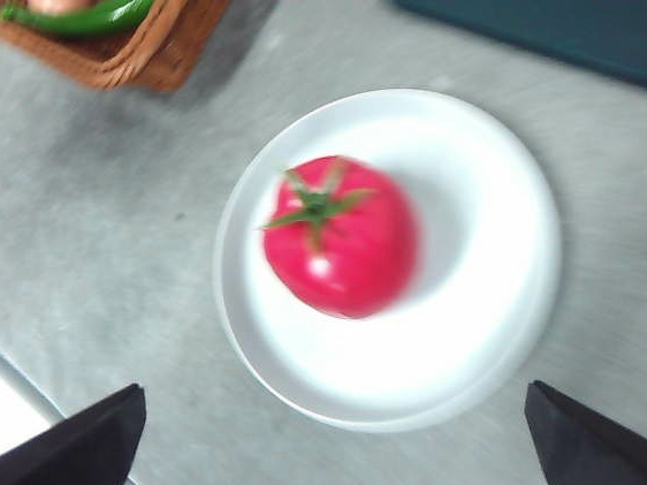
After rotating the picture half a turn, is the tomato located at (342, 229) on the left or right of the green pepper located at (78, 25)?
Left
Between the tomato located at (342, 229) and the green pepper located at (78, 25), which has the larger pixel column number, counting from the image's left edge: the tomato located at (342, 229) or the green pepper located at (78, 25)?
The tomato
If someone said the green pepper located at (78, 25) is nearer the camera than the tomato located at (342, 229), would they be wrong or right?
Wrong
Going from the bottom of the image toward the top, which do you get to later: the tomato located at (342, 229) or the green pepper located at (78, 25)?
The green pepper
